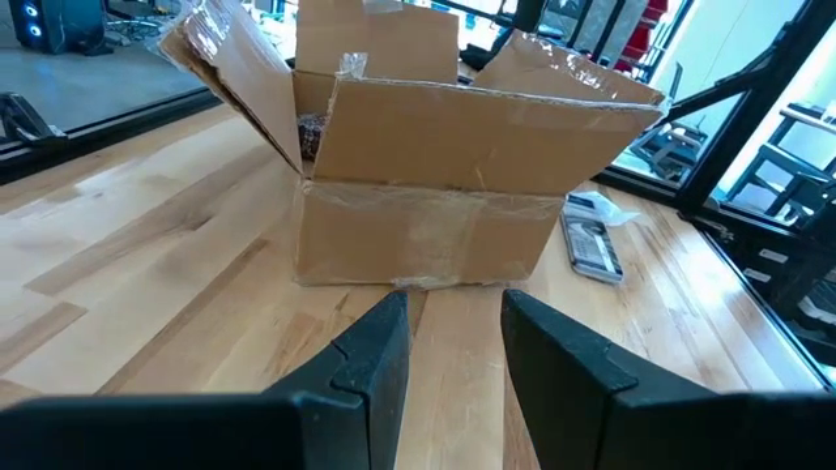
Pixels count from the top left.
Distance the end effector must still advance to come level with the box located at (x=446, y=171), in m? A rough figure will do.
0.19 metres from the fingertips.
